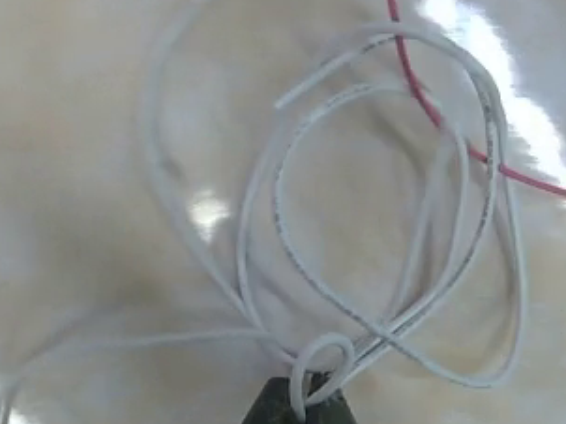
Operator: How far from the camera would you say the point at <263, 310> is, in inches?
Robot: 6.0 inches.
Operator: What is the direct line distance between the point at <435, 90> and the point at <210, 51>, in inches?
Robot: 1.8 inches.
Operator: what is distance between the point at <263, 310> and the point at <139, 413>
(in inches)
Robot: 1.4 inches.
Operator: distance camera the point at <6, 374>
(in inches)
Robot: 6.0 inches.
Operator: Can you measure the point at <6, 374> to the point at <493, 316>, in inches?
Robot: 4.1 inches.
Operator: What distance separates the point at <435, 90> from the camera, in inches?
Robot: 5.9 inches.
